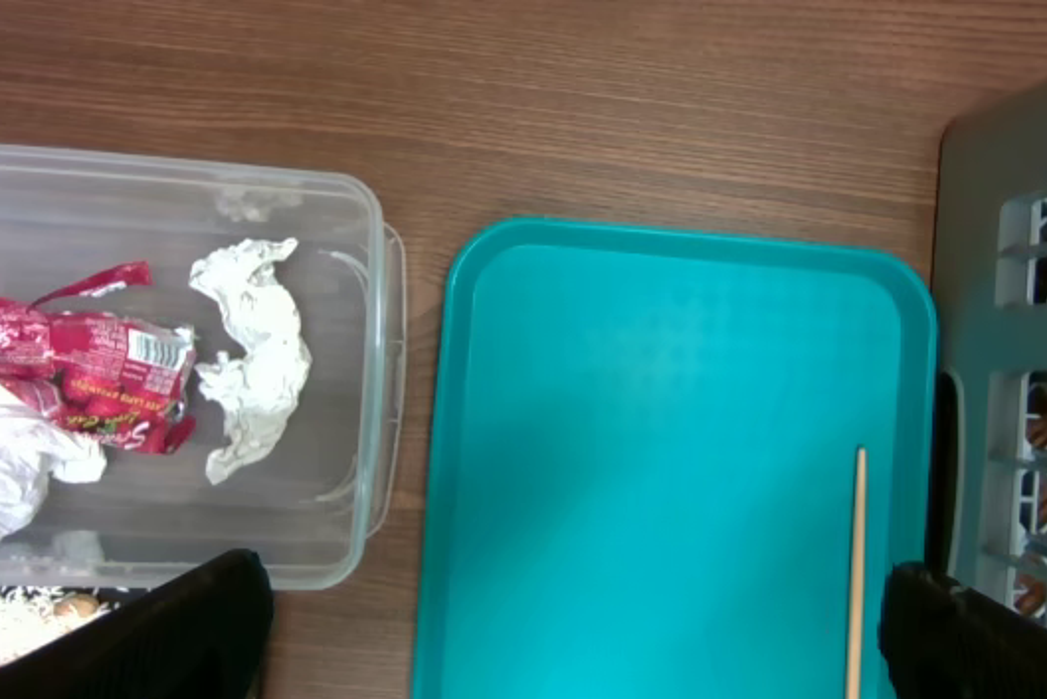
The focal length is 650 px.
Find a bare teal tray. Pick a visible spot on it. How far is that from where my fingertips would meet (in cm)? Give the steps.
Where the fingertips would meet: pixel (572, 586), depth ≈ 9.5 cm
Bare teal tray: pixel (679, 367), depth ≈ 40.1 cm
Ahead = object depth − fingertip depth = 40.1 − 9.5 = 30.6 cm
Right of the fingertips ≈ 6.4 cm
Down from the fingertips ≈ -2.9 cm
Straight-line distance = √(ahead² + right² + down²) = √(30.6² + 6.4² + (-2.9)²) = 31.4 cm
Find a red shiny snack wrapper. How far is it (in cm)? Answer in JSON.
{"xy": [94, 367], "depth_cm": 34.7}
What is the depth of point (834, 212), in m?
0.415
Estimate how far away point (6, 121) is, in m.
0.374
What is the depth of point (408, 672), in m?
0.384
